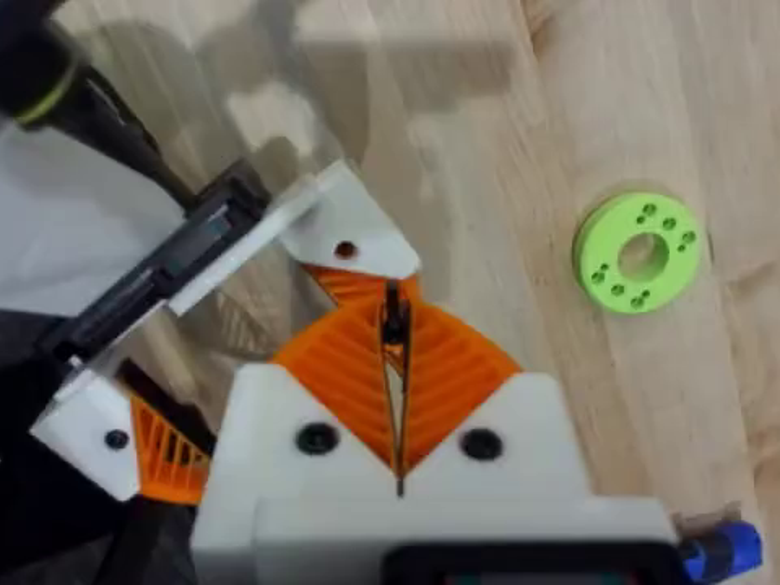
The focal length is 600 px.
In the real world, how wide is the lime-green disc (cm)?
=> A gripper closing on the lime-green disc needs an opening of about 9cm.
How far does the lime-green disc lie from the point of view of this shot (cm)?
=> The lime-green disc has a depth from the camera of 42cm.
